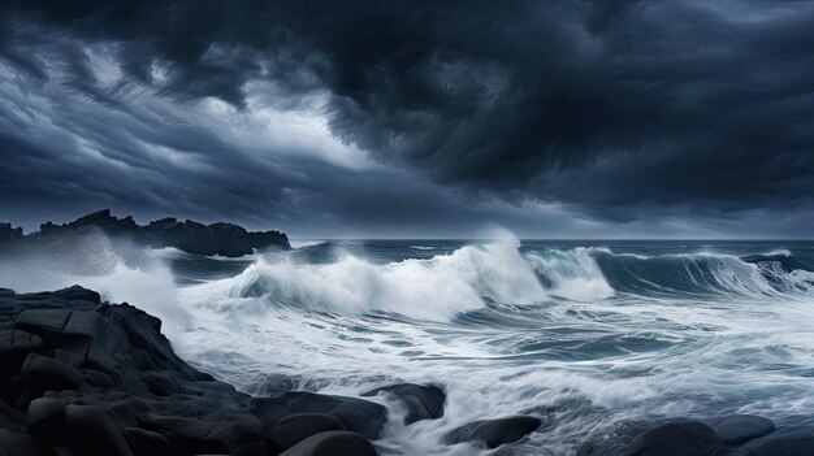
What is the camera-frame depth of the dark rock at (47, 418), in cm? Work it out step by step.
Opposite edges: (26, 415), (65, 415)
True size parallel to the image plane ≈ 29.4 cm
Apparent size = 65 - 26 = 39 px
Focal length ≈ 520 px
Depth = focal length * true size / apparent size = 520 * 29.4 / 39 = 392.0 cm
